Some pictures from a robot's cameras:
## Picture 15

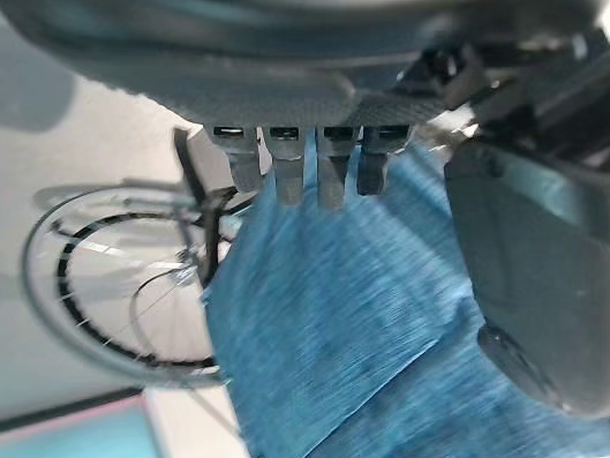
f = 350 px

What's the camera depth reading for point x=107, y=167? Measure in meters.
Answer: 0.610 m
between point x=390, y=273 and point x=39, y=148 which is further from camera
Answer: Point x=39, y=148
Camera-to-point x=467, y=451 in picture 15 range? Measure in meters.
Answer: 0.234 m
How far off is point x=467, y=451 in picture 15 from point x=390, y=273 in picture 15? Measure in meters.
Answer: 0.142 m
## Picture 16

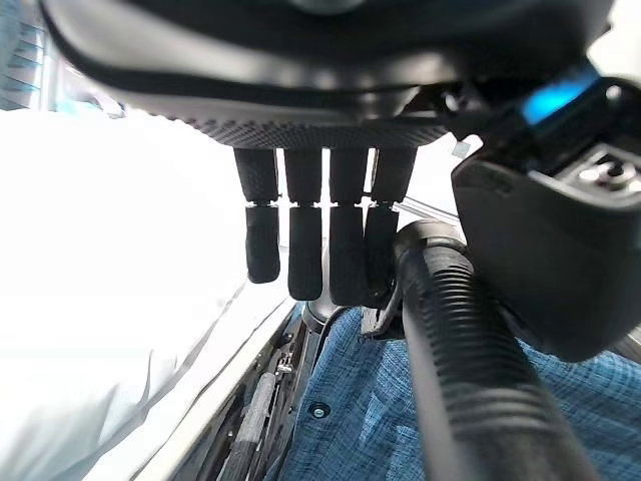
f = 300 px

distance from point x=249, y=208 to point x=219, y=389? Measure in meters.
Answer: 0.232 m
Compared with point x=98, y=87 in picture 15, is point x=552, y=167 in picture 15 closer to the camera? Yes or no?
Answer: Yes
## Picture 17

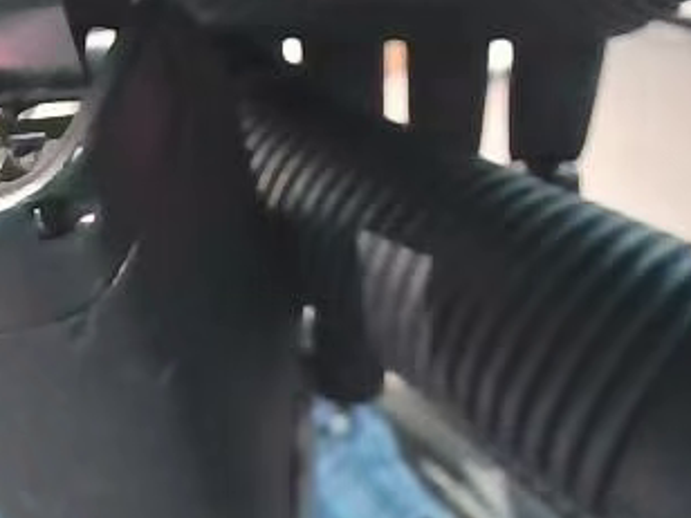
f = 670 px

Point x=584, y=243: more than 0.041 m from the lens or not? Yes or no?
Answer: Yes
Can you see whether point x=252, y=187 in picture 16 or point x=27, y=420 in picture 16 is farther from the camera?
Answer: Point x=27, y=420 in picture 16
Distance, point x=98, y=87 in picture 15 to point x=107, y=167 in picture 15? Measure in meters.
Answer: 0.134 m
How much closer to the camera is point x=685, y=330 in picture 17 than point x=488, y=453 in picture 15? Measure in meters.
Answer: 0.163 m
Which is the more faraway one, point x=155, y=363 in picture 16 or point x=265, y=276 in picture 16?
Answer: Point x=155, y=363 in picture 16
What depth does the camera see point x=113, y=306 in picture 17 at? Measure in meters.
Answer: 0.066 m
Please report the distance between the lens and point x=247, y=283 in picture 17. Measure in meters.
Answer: 0.081 m
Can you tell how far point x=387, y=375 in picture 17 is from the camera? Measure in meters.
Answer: 0.087 m
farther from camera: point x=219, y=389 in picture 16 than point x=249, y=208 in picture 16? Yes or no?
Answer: Yes
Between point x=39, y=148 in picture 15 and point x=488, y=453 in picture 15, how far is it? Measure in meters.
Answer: 0.668 m
